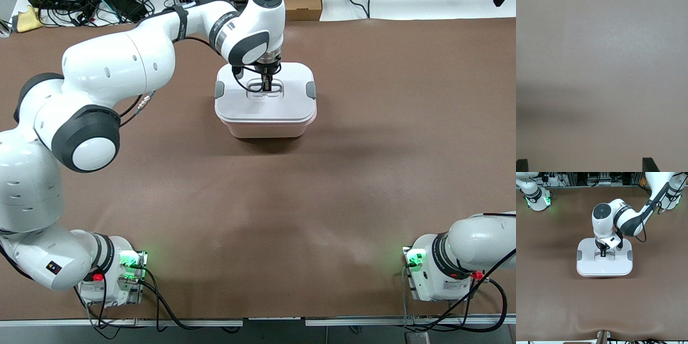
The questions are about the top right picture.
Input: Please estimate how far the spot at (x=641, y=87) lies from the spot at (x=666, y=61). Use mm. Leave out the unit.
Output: 120
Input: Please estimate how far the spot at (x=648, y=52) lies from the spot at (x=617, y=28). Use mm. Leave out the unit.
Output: 127
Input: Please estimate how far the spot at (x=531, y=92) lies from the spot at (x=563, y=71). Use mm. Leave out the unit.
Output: 131
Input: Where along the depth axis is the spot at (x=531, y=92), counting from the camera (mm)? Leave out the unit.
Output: 658
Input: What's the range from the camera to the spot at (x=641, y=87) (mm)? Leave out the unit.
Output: 665
